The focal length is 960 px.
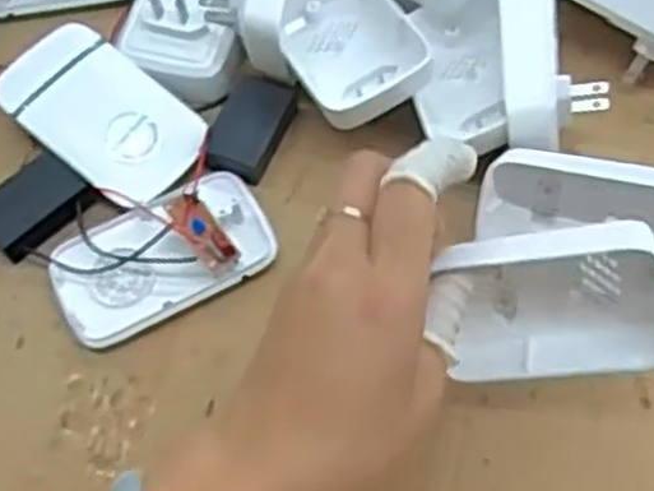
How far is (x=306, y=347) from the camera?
324mm

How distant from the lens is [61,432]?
16.85 inches

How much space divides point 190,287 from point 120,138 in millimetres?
82

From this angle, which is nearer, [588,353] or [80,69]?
[588,353]

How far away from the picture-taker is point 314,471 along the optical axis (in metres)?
0.32

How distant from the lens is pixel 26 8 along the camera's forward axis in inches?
20.39

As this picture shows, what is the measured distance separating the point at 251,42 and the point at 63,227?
0.404 feet

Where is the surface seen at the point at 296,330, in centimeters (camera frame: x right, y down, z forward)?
(-1.0, 2.9, 32.8)

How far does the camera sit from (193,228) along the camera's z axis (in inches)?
17.43

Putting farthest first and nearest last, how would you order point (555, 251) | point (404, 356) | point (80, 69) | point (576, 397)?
point (80, 69) → point (576, 397) → point (555, 251) → point (404, 356)

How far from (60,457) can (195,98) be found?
0.18 meters

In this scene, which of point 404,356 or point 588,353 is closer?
point 404,356

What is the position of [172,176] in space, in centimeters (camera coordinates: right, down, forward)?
(-7.2, -3.3, 46.2)

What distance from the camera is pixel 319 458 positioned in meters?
0.32

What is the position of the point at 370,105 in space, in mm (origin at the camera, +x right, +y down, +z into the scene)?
(20, -65, 440)

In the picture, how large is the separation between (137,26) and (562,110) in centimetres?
21.7

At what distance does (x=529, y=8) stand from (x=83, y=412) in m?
0.27

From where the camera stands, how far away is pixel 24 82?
18.87 inches

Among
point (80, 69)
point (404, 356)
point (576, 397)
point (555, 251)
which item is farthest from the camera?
point (80, 69)

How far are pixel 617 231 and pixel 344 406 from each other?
12.6 centimetres

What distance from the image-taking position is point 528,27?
1.399 feet

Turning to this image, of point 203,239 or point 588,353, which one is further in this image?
point 203,239

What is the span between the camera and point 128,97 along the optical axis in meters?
0.48
